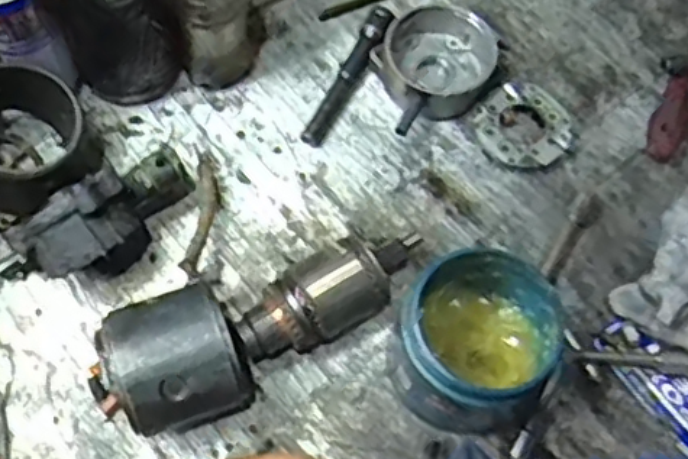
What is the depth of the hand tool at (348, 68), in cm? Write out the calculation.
Opposite edges: (387, 7), (310, 146)
True size parallel to the image plane ≈ 12.3 cm
Apparent size = √((387 − 310)² + (146 − 7)²) = 159 px
Focal length ≈ 820 px
Distance = focal length × true size / apparent size = 820 × 12.3 / 159 = 63.4 cm
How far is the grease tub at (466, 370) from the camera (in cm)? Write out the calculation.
Opposite edges: (477, 247), (477, 435)
True size parallel to the image plane ≈ 11.4 cm
Apparent size = 435 − 247 = 188 px
Distance = focal length × true size / apparent size = 820 × 11.4 / 188 = 49.7 cm
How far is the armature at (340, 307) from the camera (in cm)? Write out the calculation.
Opposite edges: (239, 341), (422, 243)
True size parallel to the image plane ≈ 13.8 cm
Apparent size = √((422 − 239)² + (341 − 243)²) = 208 px
Distance = focal length × true size / apparent size = 820 × 13.8 / 208 = 54.4 cm
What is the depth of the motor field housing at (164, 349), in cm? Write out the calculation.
Opposite edges: (91, 388), (237, 338)
True size parallel to the image plane ≈ 9.6 cm
Apparent size = √((237 − 91)² + (388 − 338)²) = 154 px
Distance = focal length × true size / apparent size = 820 × 9.6 / 154 = 51.1 cm
